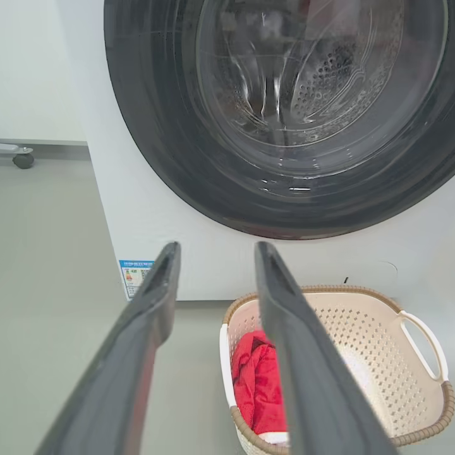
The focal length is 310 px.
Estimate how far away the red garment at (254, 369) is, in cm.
43.7
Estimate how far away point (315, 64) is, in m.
0.402
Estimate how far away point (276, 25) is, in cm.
36.7
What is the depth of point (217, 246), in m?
0.550
